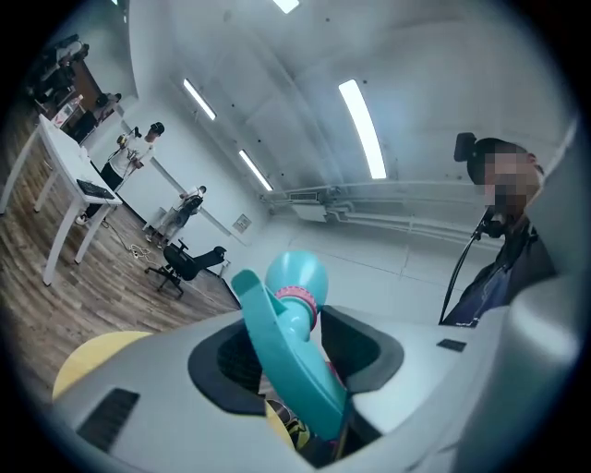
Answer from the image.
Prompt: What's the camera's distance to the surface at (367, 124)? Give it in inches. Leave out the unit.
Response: 50

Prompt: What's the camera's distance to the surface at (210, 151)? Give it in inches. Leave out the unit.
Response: 146

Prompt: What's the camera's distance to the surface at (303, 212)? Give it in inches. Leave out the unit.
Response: 156

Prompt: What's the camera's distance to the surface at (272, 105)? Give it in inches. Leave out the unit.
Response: 91

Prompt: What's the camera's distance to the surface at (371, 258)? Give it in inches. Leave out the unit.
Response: 100

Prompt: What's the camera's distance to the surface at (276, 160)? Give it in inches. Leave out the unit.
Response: 143

